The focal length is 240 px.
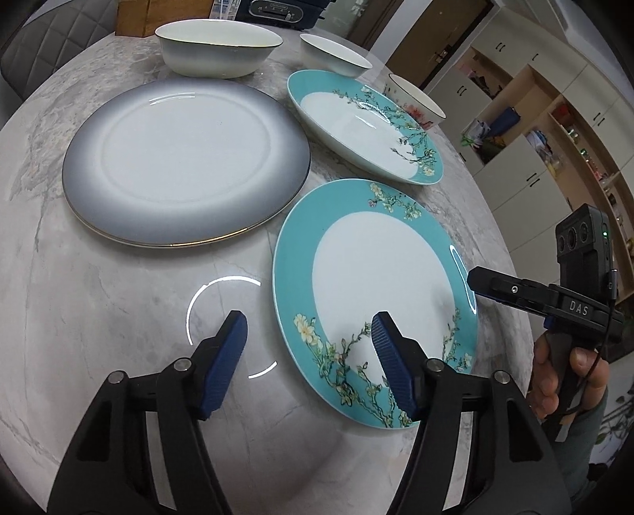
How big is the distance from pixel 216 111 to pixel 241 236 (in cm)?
13.4

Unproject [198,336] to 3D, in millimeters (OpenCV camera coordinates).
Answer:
(-57, 42, 111)

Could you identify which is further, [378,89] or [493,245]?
[378,89]

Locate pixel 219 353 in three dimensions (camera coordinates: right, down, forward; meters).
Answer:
(-0.035, 0.039, 0.086)

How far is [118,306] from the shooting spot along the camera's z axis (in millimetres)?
99

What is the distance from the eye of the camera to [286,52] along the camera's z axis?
0.332 meters

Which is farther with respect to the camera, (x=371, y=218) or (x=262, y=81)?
(x=262, y=81)

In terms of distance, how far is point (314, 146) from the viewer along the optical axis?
0.213 metres

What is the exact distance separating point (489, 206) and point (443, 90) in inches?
64.15

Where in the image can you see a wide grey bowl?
(218, 48)

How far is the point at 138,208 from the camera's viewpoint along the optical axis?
0.117 meters

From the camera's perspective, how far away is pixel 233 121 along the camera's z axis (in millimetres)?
184

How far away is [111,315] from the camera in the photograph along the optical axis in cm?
9.5

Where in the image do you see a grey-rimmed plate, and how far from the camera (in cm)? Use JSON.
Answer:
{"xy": [186, 163], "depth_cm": 15.2}

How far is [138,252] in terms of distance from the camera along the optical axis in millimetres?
115

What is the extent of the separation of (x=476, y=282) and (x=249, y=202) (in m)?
0.167

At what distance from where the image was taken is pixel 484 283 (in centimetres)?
14.4

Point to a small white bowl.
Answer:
(337, 56)

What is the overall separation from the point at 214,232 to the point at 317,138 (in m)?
0.143

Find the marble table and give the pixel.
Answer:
[99, 317]

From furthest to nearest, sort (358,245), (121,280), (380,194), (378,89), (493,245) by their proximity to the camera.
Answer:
(378,89)
(493,245)
(380,194)
(358,245)
(121,280)
